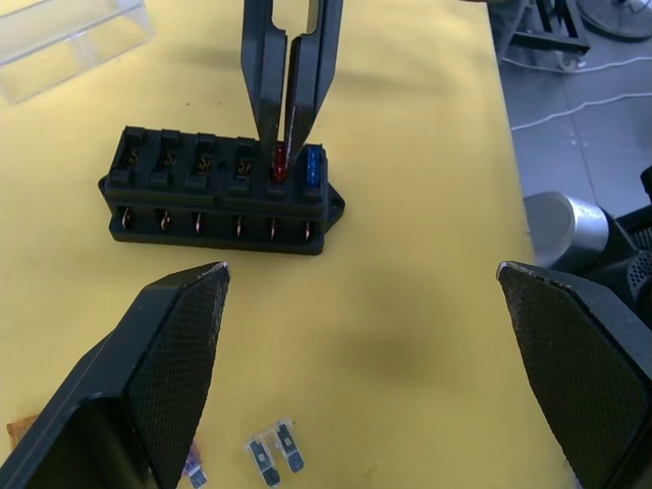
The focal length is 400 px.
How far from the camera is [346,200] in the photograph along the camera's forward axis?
19.7 cm

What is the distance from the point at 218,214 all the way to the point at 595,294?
0.14 meters

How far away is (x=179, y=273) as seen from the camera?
0.290 ft

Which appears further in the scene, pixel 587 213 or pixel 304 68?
pixel 587 213

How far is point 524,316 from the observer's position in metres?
0.09

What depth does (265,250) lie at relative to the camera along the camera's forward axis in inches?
7.03

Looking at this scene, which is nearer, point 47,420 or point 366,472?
point 47,420

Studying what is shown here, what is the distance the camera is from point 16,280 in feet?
0.54

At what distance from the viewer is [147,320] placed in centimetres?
6.6

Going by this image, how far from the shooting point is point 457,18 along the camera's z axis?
29.6 cm

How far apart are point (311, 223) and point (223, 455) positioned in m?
0.10

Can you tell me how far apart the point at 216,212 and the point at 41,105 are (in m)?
0.13

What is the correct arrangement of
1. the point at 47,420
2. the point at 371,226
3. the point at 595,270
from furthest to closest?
the point at 595,270 > the point at 371,226 > the point at 47,420

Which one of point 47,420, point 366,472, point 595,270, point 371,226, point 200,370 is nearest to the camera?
point 47,420

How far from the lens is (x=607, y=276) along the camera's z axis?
31.5cm

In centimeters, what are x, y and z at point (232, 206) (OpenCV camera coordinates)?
(-3.6, -1.2, 16.5)

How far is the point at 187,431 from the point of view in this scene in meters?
0.07

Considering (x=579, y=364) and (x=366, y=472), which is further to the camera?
(x=366, y=472)

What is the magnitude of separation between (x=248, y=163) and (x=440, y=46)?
0.19m

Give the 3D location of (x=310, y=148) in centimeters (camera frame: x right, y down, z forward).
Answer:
(-0.4, -3.9, 17.7)

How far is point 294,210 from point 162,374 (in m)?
0.11

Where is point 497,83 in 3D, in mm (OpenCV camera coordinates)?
(120, -102, 262)
